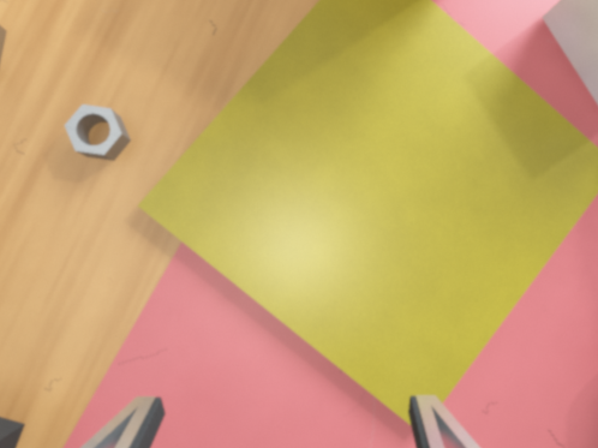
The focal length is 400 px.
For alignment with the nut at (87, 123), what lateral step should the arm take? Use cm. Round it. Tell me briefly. Roughly 6 centimetres left for the nut at (87, 123).
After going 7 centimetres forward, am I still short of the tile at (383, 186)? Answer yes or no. No
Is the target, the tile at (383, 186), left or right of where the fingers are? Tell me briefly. Right, no doubt.
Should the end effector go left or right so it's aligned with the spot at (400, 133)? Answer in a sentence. That's right.
